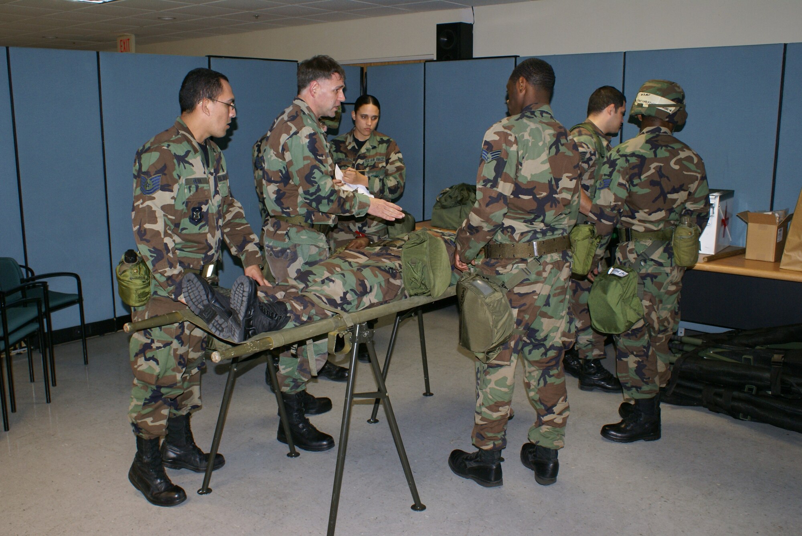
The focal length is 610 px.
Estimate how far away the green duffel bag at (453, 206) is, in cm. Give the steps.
Opposite edges: (455, 184), (455, 230)
True size ≈ 29.3 cm
Size in the image = 230 - 184 = 46 px
Depth = focal length · true size / size in the image = 610 · 29.3 / 46 = 388.5 cm
